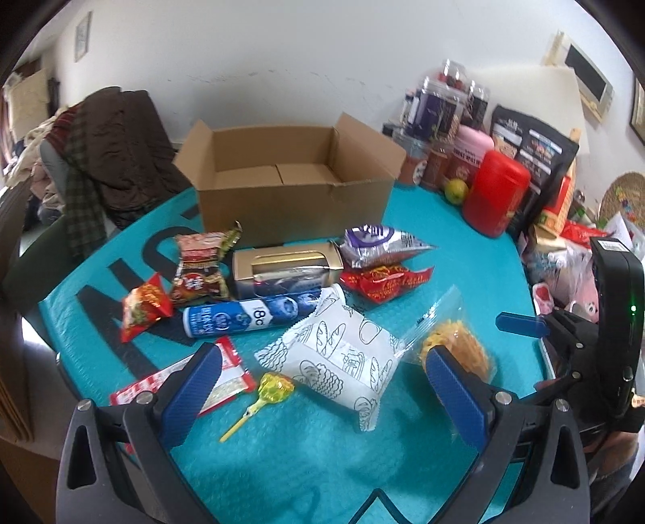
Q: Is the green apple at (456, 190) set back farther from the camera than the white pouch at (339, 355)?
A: Yep.
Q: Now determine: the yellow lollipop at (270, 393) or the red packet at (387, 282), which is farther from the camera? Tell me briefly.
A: The red packet sits farther back.
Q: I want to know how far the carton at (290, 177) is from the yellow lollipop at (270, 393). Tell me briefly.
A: My estimate is 14.3 inches.
